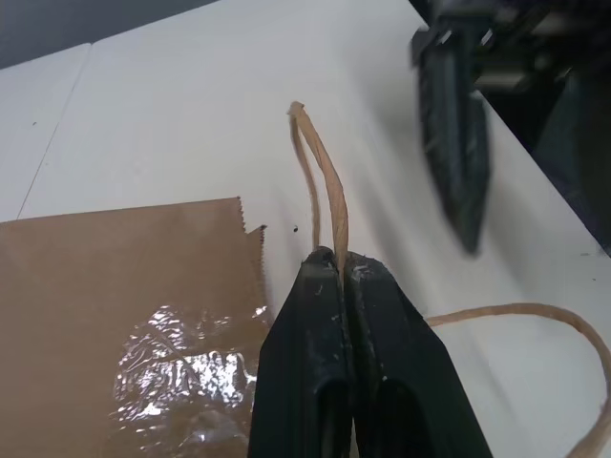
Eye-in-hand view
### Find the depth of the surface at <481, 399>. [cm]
Depth: 16.2 centimeters.

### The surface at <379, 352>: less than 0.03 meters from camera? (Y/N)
N.

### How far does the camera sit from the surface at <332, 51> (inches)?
The depth is 13.3 inches.

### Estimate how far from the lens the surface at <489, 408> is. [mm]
About 160 millimeters from the camera.

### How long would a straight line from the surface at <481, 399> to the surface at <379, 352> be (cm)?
The distance is about 13.2 centimeters.

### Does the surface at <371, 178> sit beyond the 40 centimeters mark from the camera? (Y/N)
N.

